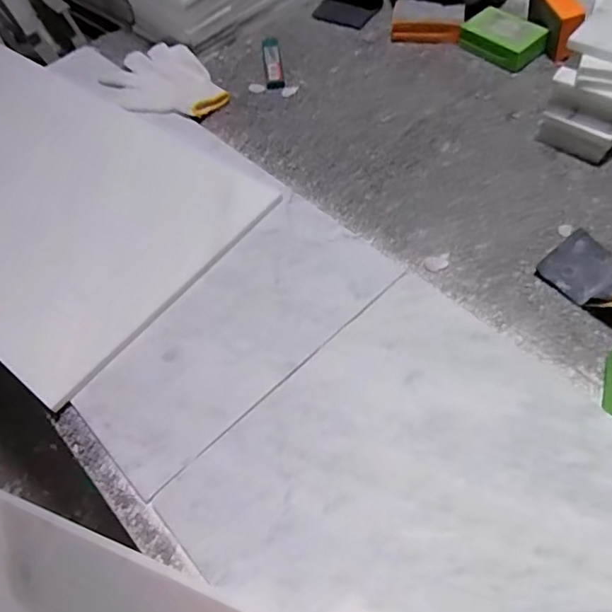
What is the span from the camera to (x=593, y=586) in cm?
35.4

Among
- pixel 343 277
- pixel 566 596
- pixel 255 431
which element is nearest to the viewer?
pixel 566 596

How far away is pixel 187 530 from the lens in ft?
1.31

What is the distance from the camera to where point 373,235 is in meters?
0.56

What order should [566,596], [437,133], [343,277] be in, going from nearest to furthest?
[566,596] < [343,277] < [437,133]

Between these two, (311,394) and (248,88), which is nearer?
(311,394)

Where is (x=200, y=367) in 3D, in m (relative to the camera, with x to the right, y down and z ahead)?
(-0.094, 0.055, 0.471)

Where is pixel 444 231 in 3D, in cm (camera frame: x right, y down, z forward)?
(14.5, -7.8, 55.3)

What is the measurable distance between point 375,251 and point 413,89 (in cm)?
29.0

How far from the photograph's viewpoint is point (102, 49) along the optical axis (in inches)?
32.65

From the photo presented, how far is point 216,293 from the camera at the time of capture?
1.693 ft

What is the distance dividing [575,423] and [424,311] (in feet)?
0.50

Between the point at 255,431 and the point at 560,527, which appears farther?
the point at 255,431

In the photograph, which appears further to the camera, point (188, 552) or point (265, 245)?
point (265, 245)

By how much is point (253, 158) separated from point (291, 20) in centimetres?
32.4

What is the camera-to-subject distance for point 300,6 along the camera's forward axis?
2.879ft

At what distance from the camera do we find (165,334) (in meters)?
0.49

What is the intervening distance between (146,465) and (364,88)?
0.55 m

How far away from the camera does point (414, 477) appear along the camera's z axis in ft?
1.32

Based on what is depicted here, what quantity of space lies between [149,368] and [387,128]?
41.2cm

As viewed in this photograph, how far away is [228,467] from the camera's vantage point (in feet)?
1.37

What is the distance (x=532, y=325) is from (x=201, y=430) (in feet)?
1.01

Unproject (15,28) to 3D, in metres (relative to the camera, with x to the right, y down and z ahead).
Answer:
(-0.892, -0.852, 1.636)
